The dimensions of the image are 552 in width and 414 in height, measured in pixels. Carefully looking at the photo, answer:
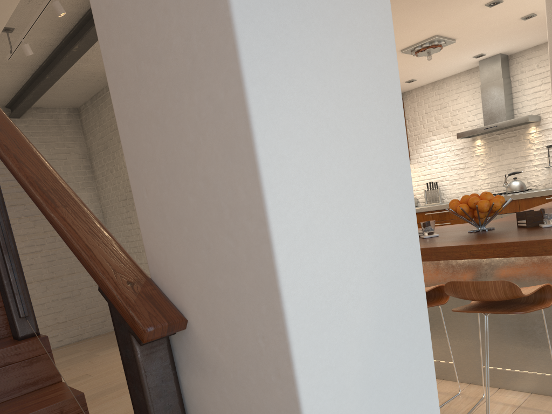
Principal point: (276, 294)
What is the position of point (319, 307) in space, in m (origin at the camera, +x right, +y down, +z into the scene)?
(0.08, 0.02, 0.85)

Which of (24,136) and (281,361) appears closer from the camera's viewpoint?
(281,361)

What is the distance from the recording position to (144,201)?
1.04 meters

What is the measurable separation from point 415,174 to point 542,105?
2.10m

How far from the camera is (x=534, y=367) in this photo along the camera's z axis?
2.59 meters

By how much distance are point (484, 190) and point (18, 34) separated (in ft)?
20.8

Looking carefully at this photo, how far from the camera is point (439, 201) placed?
7.72m

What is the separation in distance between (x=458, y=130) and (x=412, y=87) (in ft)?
3.36

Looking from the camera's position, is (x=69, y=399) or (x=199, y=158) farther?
(x=69, y=399)

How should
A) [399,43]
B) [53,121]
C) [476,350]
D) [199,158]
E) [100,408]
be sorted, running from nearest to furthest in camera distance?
1. [199,158]
2. [100,408]
3. [476,350]
4. [399,43]
5. [53,121]

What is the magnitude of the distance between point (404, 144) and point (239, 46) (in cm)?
45

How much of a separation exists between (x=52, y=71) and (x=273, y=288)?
15.6ft

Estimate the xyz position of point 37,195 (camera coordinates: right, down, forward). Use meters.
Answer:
(-0.63, -0.26, 1.24)

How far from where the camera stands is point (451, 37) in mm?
5305

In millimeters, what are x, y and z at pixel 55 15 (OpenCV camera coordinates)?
(-1740, -2206, 3713)

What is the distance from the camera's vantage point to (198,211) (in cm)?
90

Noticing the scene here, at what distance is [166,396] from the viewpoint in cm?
109

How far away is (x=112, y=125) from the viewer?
568cm

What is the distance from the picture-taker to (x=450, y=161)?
24.7ft

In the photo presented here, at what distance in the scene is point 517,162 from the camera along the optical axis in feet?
22.4

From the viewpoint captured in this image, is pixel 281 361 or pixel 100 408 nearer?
pixel 281 361

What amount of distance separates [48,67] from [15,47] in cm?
95

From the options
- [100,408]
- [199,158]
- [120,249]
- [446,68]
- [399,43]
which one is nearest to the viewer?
[199,158]
